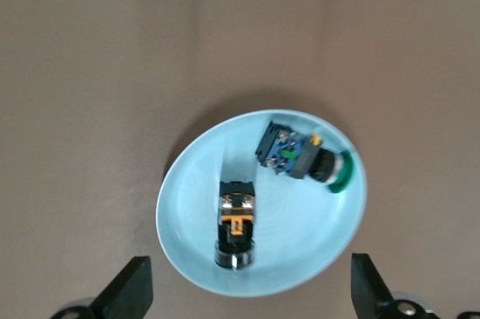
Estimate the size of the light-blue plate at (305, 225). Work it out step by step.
Real span ≈ 18.5 cm
Opposite edges: (164, 251), (358, 155)
Apparent span = √((358 − 164)² + (251 − 155)²) = 216 px
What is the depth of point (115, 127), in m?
0.26
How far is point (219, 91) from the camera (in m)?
0.27
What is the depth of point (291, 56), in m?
0.27
